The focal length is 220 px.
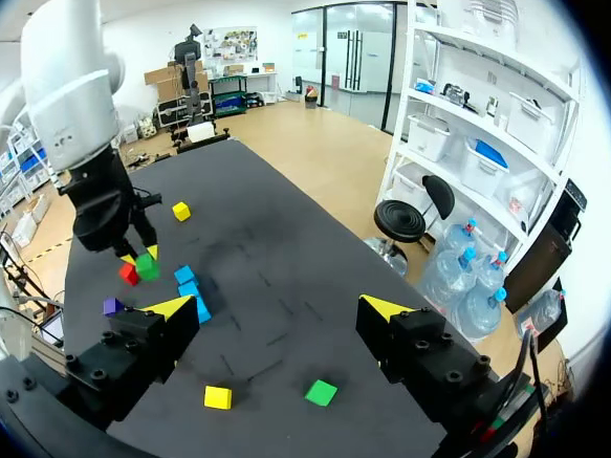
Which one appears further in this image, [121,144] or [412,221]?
[121,144]

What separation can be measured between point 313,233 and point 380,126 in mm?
3346

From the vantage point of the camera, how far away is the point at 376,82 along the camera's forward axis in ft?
9.00

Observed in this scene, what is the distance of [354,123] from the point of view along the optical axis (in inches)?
130.48

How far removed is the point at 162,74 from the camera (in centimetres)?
246.2

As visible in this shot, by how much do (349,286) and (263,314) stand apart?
159 millimetres

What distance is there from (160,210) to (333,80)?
3.95 m

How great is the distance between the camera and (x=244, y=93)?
11.171 ft

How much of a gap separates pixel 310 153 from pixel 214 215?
6.803 ft

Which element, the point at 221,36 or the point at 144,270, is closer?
the point at 144,270

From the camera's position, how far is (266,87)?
4.00m

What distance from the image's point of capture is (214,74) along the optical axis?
10.516 ft

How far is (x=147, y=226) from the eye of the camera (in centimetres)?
24.8

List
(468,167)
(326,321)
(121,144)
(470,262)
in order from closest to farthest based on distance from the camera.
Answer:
(326,321), (470,262), (468,167), (121,144)

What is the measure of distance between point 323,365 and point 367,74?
3.74 m

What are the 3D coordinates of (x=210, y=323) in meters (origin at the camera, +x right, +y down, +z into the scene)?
(-0.150, 0.155, 0.311)

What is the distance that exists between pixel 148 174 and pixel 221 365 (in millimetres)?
676

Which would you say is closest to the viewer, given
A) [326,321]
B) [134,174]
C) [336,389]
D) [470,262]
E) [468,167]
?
[336,389]

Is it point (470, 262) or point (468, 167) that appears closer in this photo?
point (470, 262)

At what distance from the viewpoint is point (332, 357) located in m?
0.29

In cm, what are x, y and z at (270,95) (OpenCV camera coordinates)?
(-65.7, -271.9, 390.0)

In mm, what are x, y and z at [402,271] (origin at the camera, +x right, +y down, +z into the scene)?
(601, 265, 1253)

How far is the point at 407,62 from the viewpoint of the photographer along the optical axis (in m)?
0.95
